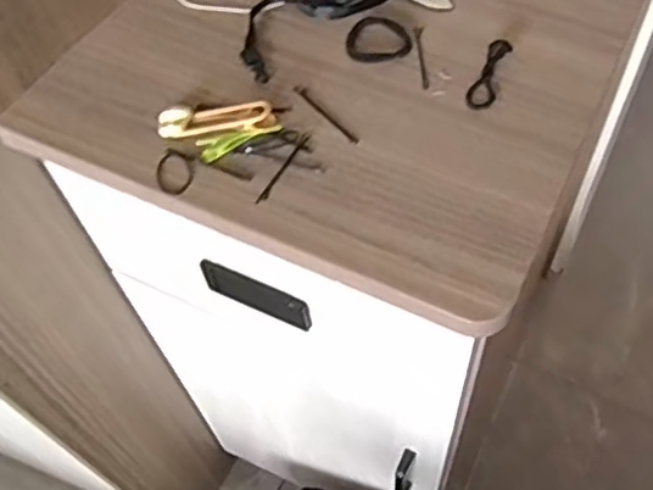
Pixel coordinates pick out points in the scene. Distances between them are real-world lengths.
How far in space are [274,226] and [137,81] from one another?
13.5 centimetres

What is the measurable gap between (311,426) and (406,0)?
40.2 centimetres

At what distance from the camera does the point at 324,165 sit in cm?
39.4

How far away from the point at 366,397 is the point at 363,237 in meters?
0.250

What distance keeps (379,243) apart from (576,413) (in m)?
0.785

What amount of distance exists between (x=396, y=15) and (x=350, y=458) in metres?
0.434

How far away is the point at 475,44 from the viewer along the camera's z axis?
1.419 feet

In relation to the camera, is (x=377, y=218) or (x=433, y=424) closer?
(x=377, y=218)

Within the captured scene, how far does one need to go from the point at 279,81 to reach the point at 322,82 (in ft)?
0.082

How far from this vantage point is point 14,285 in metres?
0.492

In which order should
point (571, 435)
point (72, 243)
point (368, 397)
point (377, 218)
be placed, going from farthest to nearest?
1. point (571, 435)
2. point (368, 397)
3. point (72, 243)
4. point (377, 218)

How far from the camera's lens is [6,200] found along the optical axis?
1.493 ft

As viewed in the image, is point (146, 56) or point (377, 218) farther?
point (146, 56)

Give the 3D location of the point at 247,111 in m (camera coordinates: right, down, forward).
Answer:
(-0.040, -0.073, 0.402)

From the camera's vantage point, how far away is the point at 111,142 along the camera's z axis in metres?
0.407

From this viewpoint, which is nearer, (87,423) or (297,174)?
(297,174)

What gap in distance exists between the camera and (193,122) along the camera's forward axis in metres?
0.409

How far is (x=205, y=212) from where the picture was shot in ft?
1.255

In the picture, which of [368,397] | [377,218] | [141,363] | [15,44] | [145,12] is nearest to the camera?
[377,218]

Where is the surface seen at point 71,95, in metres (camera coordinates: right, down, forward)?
(-0.142, -0.085, 0.433)

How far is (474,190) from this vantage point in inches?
14.89

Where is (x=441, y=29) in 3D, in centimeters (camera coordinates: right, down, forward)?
(7.3, -13.4, 44.2)

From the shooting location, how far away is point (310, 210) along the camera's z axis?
37.8 cm
